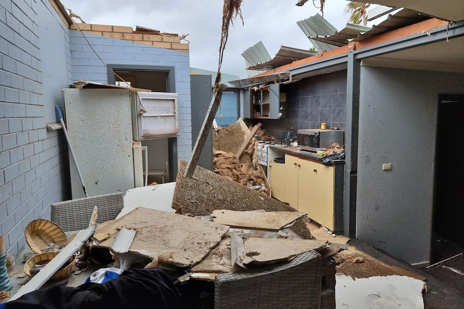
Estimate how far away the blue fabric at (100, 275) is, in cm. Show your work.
Opposite edges: (84, 283), (122, 269)
Physical size ≈ 19.5 cm
Size in the image = √((122 − 84)² + (283 − 269)²) = 40 px
Focal length ≈ 310 px
Depth = focal length × physical size / size in the image = 310 × 19.5 / 40 = 151.1 cm
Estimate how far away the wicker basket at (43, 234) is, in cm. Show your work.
Opposite edges: (24, 236), (66, 236)
Physical size ≈ 26.3 cm
Size in the image = 66 − 24 = 42 px
Depth = focal length × physical size / size in the image = 310 × 26.3 / 42 = 194.1 cm
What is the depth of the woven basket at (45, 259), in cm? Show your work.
Opposite edges: (25, 262), (73, 269)
Physical size ≈ 25.6 cm
Size in the image = √((73 − 25)² + (269 − 262)²) = 49 px
Depth = focal length × physical size / size in the image = 310 × 25.6 / 49 = 162.0 cm
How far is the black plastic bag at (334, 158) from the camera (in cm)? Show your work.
Opposite edges: (321, 162), (345, 155)
Physical size ≈ 35.0 cm
Size in the image = √((345 − 321)² + (162 − 155)²) = 25 px
Depth = focal length × physical size / size in the image = 310 × 35.0 / 25 = 434.0 cm
